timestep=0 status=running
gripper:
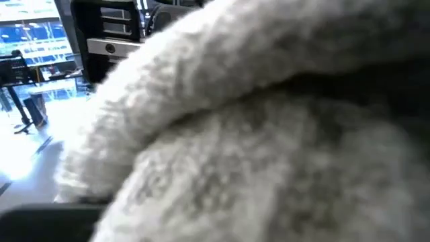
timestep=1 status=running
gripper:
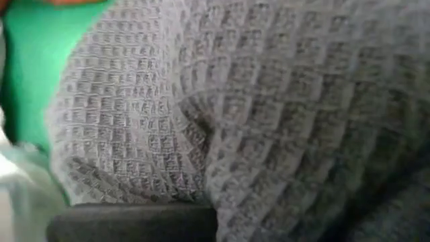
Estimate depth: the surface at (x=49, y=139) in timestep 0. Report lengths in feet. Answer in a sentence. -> The surface at (x=49, y=139) in timestep 0 has a depth from the camera of 9.9 ft.
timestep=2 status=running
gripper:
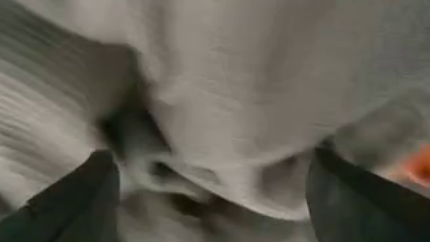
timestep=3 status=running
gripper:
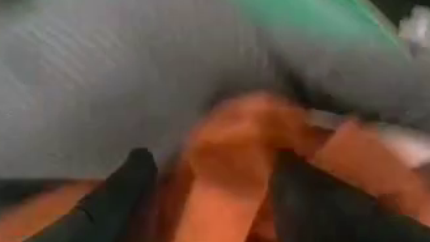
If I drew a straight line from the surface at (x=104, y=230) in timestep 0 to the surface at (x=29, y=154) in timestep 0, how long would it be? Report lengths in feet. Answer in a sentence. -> The surface at (x=104, y=230) in timestep 0 and the surface at (x=29, y=154) in timestep 0 are 11.5 ft apart.
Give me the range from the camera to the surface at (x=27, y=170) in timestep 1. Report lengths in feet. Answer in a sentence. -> Judging by eye, the surface at (x=27, y=170) in timestep 1 is 0.6 ft from the camera.
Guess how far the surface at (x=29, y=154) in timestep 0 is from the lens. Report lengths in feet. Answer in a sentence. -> The photo places the surface at (x=29, y=154) in timestep 0 at a depth of 8.7 ft.
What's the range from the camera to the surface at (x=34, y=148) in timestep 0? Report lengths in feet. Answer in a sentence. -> The surface at (x=34, y=148) in timestep 0 appears at a camera distance of 9.3 ft.
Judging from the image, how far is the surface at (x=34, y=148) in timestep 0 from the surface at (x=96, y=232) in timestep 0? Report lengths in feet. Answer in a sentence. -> The estimated distance from the surface at (x=96, y=232) in timestep 0 to the surface at (x=34, y=148) in timestep 0 is 12.1 ft.
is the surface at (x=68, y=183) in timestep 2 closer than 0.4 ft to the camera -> Yes
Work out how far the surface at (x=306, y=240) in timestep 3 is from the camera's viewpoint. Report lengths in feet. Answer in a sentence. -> The range from the camera to the surface at (x=306, y=240) in timestep 3 is 0.3 ft.
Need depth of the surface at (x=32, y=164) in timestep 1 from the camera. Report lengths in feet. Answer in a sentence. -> The distance between the lens and the surface at (x=32, y=164) in timestep 1 is 0.7 ft.
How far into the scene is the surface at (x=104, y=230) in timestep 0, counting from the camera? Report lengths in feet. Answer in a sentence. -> The depth of the surface at (x=104, y=230) in timestep 0 is 0.1 ft.
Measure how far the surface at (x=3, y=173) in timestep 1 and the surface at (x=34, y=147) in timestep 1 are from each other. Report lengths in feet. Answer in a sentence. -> The actual distance between the surface at (x=3, y=173) in timestep 1 and the surface at (x=34, y=147) in timestep 1 is close to 0.2 ft.
